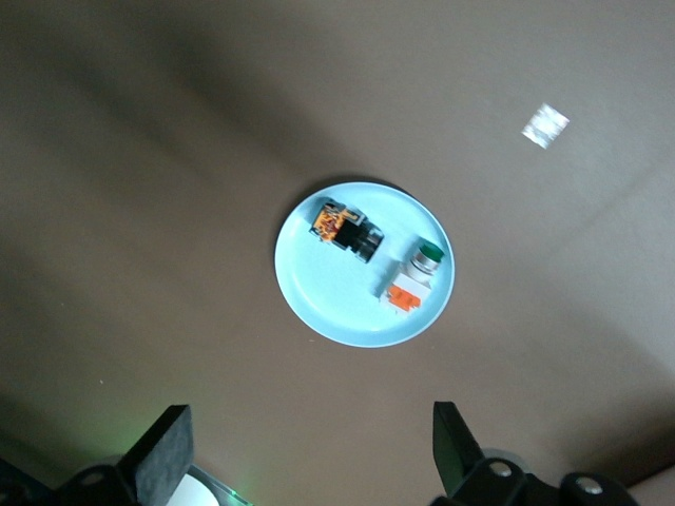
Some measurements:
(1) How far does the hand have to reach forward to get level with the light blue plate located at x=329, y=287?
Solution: Approx. 285 mm
